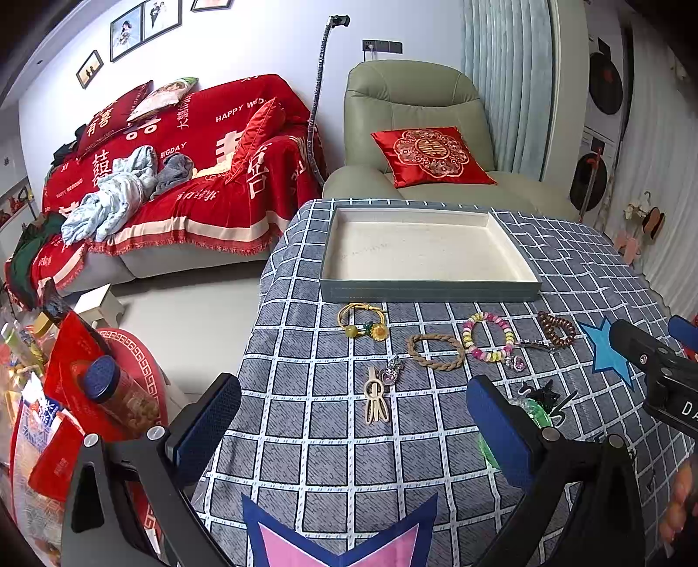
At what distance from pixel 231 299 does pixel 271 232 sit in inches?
16.03

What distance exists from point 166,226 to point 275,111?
2.117 feet

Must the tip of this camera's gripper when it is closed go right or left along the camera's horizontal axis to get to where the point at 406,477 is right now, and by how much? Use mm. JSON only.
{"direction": "right", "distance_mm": 44}

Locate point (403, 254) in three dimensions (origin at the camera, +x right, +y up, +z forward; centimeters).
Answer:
(7.6, 6.5, 39.1)

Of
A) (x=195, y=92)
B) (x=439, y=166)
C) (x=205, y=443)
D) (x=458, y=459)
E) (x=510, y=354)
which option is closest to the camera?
(x=205, y=443)

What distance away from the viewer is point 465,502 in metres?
0.155

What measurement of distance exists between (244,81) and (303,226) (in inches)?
53.84

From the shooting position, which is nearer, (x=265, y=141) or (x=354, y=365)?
(x=354, y=365)

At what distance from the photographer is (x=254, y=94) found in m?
1.104

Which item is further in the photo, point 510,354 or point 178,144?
point 178,144

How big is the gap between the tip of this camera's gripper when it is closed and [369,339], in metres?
0.156

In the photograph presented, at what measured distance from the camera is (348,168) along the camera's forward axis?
0.908 meters

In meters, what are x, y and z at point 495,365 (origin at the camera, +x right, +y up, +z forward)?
(0.151, -0.071, 0.250)

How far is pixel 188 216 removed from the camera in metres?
0.893

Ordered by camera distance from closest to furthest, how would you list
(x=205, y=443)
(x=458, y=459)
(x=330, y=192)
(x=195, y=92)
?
1. (x=205, y=443)
2. (x=458, y=459)
3. (x=330, y=192)
4. (x=195, y=92)

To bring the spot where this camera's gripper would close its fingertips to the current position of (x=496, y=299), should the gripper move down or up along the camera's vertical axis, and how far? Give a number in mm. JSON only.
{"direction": "up", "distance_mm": 34}

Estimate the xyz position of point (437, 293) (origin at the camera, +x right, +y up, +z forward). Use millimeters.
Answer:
(102, 6, 311)

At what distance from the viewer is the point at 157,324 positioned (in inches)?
41.22

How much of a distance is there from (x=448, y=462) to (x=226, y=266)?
140.2 centimetres

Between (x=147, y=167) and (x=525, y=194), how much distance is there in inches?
72.47

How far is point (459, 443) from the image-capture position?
0.639ft

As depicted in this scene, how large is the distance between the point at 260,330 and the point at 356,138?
1.139 meters

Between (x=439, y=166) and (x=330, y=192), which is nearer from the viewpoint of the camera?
(x=330, y=192)

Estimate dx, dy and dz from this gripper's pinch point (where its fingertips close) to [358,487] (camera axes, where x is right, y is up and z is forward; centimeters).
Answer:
(0.5, -11.5, 4.5)

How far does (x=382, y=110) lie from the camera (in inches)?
41.73

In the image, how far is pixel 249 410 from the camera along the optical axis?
224 mm

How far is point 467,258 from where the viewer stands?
1.262ft
